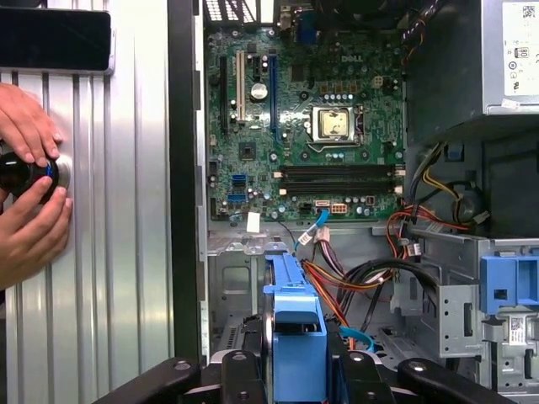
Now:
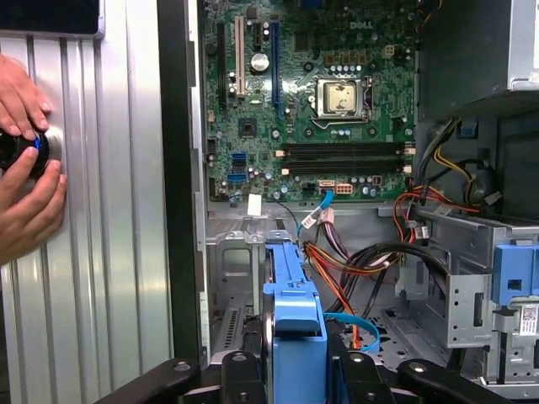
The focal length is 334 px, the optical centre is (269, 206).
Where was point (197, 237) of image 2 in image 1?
[199, 248]
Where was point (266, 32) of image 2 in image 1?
[265, 64]
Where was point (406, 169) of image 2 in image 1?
[397, 190]
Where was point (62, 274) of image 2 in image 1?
[65, 292]
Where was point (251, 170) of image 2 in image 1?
[250, 190]
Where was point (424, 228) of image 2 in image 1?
[415, 245]
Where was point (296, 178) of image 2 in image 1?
[293, 198]
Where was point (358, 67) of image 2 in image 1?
[350, 96]
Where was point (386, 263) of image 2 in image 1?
[381, 280]
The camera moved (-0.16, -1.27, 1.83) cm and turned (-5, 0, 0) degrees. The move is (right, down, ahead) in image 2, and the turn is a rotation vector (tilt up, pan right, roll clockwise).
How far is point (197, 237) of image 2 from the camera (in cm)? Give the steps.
Match in image 1: (199, 248)
Lens distortion: small
With the camera's turn undone = (199, 248) rotated by (5, 0, 0) degrees = (199, 219)
Parallax in y = 219 - 237 = -18 px
Pixels from centre = 219 - 206 = 13 px
Depth = (focal length * move down - pixels from centre * move ahead) / parallax = (334 * (-1.27) - 13 * 1.83) / (-18) = (-424.18 - 23.79) / (-18) = -447.97 / (-18) = 24.9 cm
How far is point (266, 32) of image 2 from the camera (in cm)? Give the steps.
Match in image 1: (265, 64)
Lens distortion: small
With the camera's turn undone = (265, 64) rotated by (5, 0, 0) degrees = (265, 28)
Parallax in y = 28 - 32 = -4 px, too small to triangulate
Depth by eye ~ 37.7 cm
